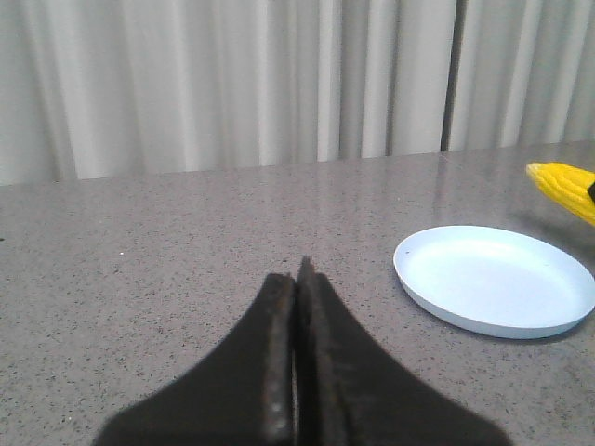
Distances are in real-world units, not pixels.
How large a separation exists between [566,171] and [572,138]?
0.530 meters

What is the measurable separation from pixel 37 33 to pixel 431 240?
0.650 metres

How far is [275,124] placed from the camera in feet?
2.654

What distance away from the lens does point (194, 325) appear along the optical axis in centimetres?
40.9

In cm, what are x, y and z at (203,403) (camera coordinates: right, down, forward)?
(-1.3, 2.7, 6.2)

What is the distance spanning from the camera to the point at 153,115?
0.773m

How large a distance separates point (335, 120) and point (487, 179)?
27.7 cm

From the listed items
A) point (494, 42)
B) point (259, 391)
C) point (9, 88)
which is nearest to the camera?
point (259, 391)

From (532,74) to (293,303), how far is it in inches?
35.98

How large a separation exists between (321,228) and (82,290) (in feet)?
0.924

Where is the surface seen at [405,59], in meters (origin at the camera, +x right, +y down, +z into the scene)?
(0.194, -0.258, 0.829)

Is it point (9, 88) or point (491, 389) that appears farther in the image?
point (9, 88)

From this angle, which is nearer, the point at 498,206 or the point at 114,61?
the point at 498,206

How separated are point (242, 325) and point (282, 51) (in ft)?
2.411

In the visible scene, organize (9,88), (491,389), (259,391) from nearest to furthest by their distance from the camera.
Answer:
1. (259,391)
2. (491,389)
3. (9,88)

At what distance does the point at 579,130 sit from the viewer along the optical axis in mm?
945

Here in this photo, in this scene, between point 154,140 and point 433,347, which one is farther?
point 154,140

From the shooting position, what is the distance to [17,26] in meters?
0.691

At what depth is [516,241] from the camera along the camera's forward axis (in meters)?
0.510

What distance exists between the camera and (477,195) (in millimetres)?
676

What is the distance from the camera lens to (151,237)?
570 millimetres

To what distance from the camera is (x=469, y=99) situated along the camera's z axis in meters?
0.863

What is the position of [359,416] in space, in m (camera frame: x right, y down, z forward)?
(0.008, 0.029, 0.061)
